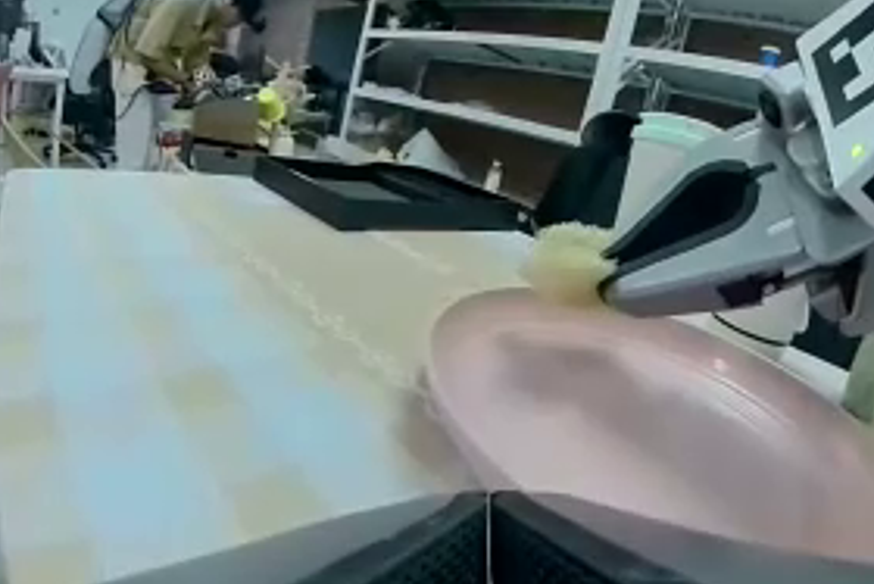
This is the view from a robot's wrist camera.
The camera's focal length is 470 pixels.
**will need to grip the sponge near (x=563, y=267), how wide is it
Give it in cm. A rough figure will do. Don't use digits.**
four centimetres

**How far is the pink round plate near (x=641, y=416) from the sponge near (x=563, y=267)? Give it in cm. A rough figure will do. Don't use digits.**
ten centimetres

